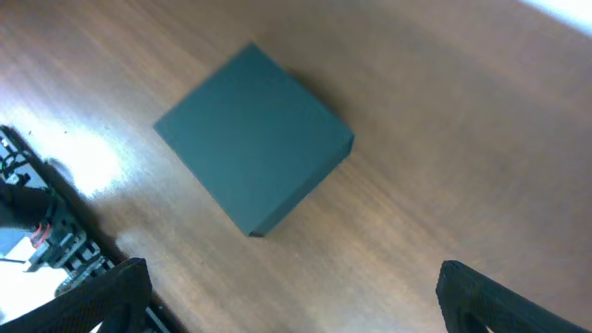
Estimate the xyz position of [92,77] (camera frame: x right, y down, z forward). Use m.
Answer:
(-0.373, -0.164, 0.551)

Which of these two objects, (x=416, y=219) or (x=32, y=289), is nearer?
(x=416, y=219)

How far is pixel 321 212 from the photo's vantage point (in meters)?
0.438

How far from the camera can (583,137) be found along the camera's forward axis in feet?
1.380

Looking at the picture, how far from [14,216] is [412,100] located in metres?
0.591

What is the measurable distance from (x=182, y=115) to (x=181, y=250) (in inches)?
7.89

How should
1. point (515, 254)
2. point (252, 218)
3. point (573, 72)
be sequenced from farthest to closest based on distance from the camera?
1. point (573, 72)
2. point (515, 254)
3. point (252, 218)

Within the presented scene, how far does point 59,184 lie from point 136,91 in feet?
0.667

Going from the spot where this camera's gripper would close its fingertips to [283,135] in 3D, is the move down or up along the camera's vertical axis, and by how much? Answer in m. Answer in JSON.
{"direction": "up", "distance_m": 0.073}

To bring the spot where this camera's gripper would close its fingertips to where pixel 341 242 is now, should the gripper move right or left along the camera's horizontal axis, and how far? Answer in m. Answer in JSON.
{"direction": "right", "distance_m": 0.069}

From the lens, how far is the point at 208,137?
15.61 inches

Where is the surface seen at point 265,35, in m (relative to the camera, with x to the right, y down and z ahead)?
(-0.050, -0.229, 0.529)

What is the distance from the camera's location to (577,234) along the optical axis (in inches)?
15.38

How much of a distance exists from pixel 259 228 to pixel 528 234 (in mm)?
358

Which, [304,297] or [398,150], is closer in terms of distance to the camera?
[304,297]

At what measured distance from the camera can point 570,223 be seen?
1.296 ft

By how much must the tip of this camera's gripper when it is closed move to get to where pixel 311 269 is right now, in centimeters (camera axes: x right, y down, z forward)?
(2.5, 11.1, 32.5)

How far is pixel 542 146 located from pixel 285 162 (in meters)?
0.370

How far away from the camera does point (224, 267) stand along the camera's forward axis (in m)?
0.435

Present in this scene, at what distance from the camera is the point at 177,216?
0.463 m

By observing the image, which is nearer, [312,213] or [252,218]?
[252,218]

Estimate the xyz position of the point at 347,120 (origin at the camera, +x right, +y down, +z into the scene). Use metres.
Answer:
(0.084, -0.070, 0.469)

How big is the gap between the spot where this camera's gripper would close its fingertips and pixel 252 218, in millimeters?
275

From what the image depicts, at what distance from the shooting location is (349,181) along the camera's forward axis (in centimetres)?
44.5

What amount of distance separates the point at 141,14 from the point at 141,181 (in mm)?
335

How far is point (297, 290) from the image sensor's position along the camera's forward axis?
415 millimetres

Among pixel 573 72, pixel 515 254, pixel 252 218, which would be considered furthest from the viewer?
pixel 573 72
